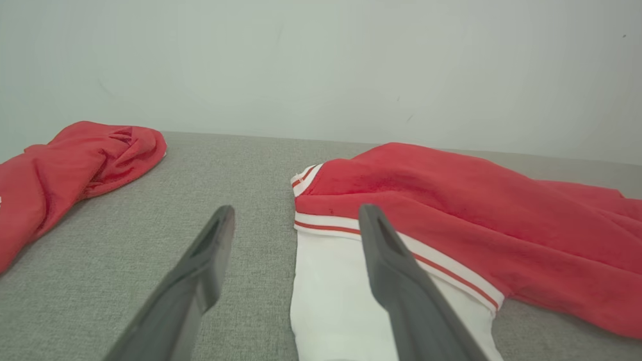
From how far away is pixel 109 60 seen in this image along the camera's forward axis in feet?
1.745

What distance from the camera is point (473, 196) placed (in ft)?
0.871

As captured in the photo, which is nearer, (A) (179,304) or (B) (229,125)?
(A) (179,304)

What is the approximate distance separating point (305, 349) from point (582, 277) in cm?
20.3

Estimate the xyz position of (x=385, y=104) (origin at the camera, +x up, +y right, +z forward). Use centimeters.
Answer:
(14.8, 12.5, 63.0)

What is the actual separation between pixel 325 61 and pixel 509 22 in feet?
1.095

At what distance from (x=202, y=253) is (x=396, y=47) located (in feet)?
1.943

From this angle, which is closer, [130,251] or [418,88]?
[130,251]

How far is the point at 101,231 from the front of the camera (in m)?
0.237

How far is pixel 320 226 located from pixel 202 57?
0.448 metres

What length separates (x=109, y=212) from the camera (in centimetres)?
25.8

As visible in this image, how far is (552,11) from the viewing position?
0.591 metres

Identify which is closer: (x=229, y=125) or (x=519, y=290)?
(x=519, y=290)

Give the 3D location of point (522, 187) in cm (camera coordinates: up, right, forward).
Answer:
(-0.7, 17.2, 27.6)

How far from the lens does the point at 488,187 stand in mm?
276

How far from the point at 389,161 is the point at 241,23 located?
0.409 meters

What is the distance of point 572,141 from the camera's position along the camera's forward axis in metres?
0.716

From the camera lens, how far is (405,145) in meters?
0.302

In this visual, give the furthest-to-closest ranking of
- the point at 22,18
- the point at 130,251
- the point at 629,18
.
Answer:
the point at 629,18 → the point at 22,18 → the point at 130,251

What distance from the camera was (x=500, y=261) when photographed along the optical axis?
0.227 m

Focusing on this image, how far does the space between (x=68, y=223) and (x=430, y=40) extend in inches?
24.00

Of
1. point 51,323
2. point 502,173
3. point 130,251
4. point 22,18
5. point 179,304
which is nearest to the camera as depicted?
point 179,304

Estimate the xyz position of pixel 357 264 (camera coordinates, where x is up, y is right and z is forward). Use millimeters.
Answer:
(-63, 27, 232)
